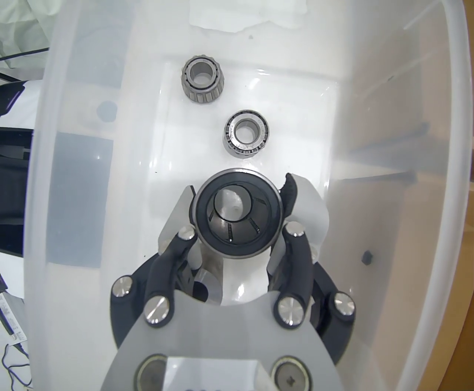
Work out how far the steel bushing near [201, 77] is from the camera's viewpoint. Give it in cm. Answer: 15 centimetres
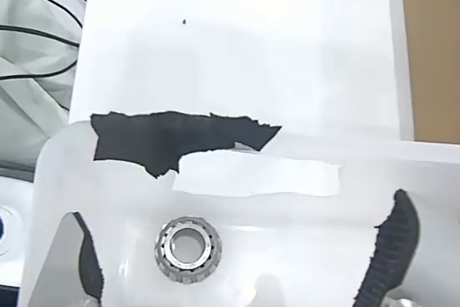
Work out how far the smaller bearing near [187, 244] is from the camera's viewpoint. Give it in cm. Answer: 22 centimetres
